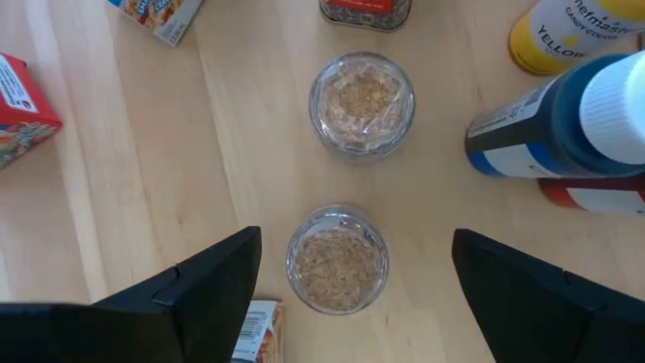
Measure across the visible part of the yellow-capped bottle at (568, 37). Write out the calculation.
Real span ≈ 4.7 cm
Opposite edges: (509, 37), (618, 37)
Span in pixels = 618 − 509 = 109 px
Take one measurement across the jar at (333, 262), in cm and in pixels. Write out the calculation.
Real span ≈ 3.7 cm
Opposite edges: (293, 290), (378, 233)
Span in pixels = √((378 − 293)² + (290 − 233)²) = 102 px
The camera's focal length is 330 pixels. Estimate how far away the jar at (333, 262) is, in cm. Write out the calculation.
Distance from the camera = focal length × real span / span in pixels = 330 × 3.7 / 102 = 12.0 cm
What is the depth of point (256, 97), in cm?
17.7
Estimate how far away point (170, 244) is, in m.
0.181
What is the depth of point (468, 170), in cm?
16.9
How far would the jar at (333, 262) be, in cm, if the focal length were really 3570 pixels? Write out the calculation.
Distance from the camera = focal length × real span / span in pixels = 3570 × 3.7 / 102 = 129.5 cm
